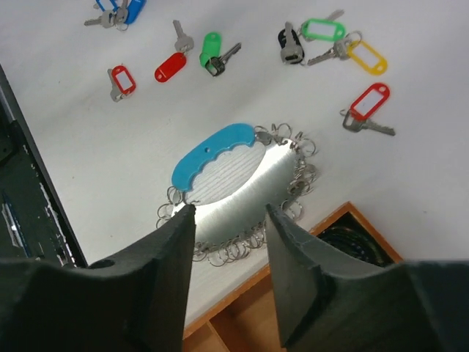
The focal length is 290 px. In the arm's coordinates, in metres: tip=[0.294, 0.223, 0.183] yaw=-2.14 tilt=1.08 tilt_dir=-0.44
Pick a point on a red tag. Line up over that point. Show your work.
Red tag: at (375, 95)
Spot straight below the gripper: (268, 218)
Error right in the picture ≈ 0.117 m
Error up in the picture ≈ 0.128 m
Picture right, in the arm's axes = (cos(yaw), sin(yaw)) = (cos(-2.14), sin(-2.14)) = (-0.539, -0.842)
Picture up, in the arm's axes = (-sin(yaw), cos(yaw)) = (0.842, -0.539)
Move = error right * picture right + error up * picture up = 0.117 * (-0.539, -0.842) + 0.128 * (0.842, -0.539) = (0.045, -0.168) m
Target = tip + move = (0.294, 0.223) + (0.045, -0.168) = (0.339, 0.055) m
Distance to move = sqrt(0.045^2 + (-0.168)^2) = 0.174 m
Lined up already (within 0.02 m)? 0.174 >= 0.02, so no
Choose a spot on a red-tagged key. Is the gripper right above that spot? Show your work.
Red-tagged key: at (168, 69)
Spot straight below the gripper: (268, 218)
Error right in the picture ≈ -0.124 m
Error up in the picture ≈ 0.192 m
Picture right, in the arm's axes = (cos(yaw), sin(yaw)) = (cos(-2.14), sin(-2.14)) = (-0.539, -0.842)
Picture up, in the arm's axes = (-sin(yaw), cos(yaw)) = (0.842, -0.539)
Move = error right * picture right + error up * picture up = -0.124 * (-0.539, -0.842) + 0.192 * (0.842, -0.539) = (0.229, 0.001) m
Target = tip + move = (0.294, 0.223) + (0.229, 0.001) = (0.523, 0.224) m
Distance to move = sqrt(0.229^2 + 0.001^2) = 0.229 m
Lined up (within 0.02 m)? 0.229 >= 0.02, so no
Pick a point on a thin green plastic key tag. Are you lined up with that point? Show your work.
Thin green plastic key tag: at (323, 29)
Spot straight below the gripper: (268, 218)
Error right in the picture ≈ 0.069 m
Error up in the picture ≈ 0.214 m
Picture right, in the arm's axes = (cos(yaw), sin(yaw)) = (cos(-2.14), sin(-2.14)) = (-0.539, -0.842)
Picture up, in the arm's axes = (-sin(yaw), cos(yaw)) = (0.842, -0.539)
Move = error right * picture right + error up * picture up = 0.069 * (-0.539, -0.842) + 0.214 * (0.842, -0.539) = (0.143, -0.173) m
Target = tip + move = (0.294, 0.223) + (0.143, -0.173) = (0.437, 0.050) m
Distance to move = sqrt(0.143^2 + (-0.173)^2) = 0.224 m
Lined up (within 0.02 m)? 0.224 >= 0.02, so no
